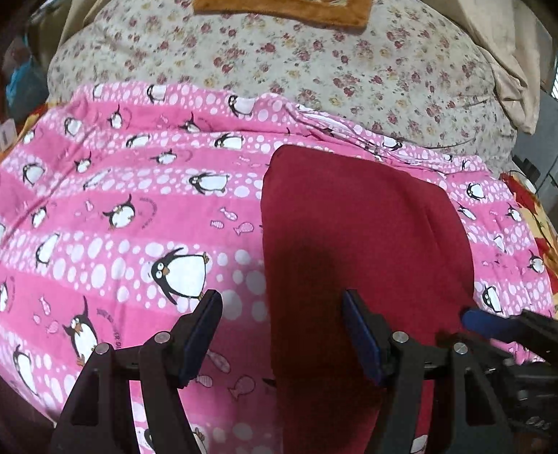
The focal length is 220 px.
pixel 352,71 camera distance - 397 millimeters.
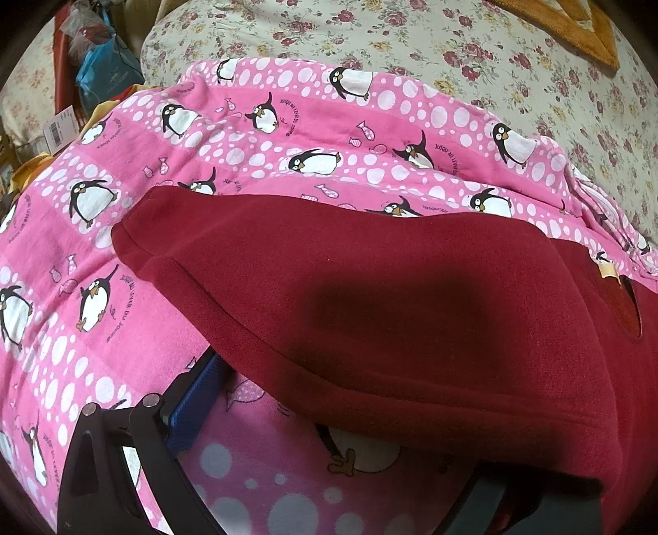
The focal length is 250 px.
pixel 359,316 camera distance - 104 millimeters.
